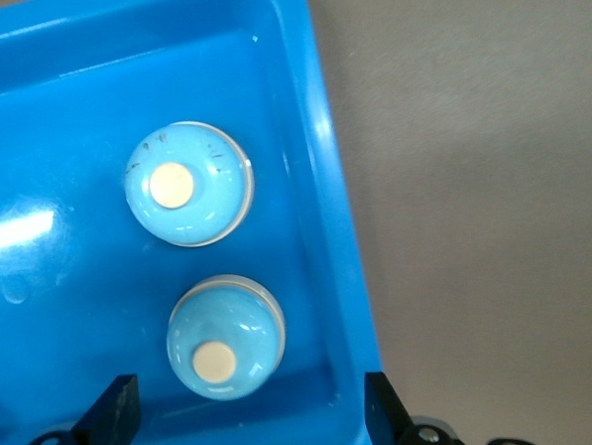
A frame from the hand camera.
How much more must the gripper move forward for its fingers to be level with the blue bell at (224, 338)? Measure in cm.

It's 2.2 cm.

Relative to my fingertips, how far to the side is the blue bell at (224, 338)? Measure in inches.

Approximately 0.6 in left.

